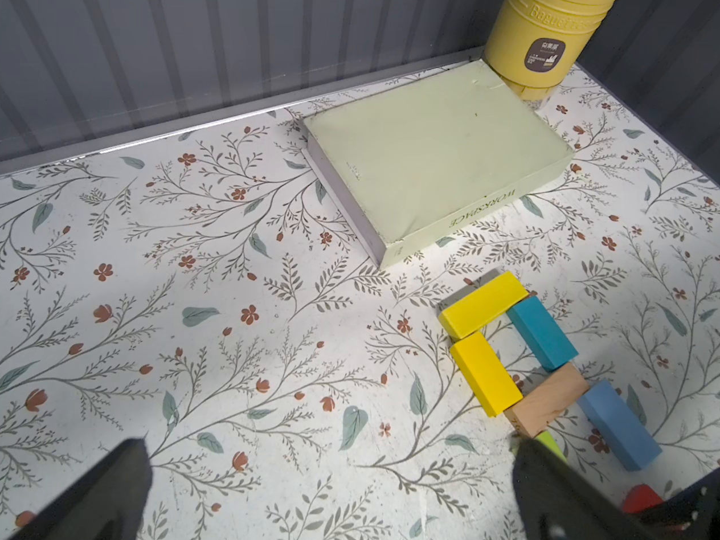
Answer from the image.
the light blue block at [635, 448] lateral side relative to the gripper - right
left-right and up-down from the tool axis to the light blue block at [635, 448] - right by 24.4 cm / down by 18.8 cm
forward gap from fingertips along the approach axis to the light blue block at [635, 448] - 13.9 cm
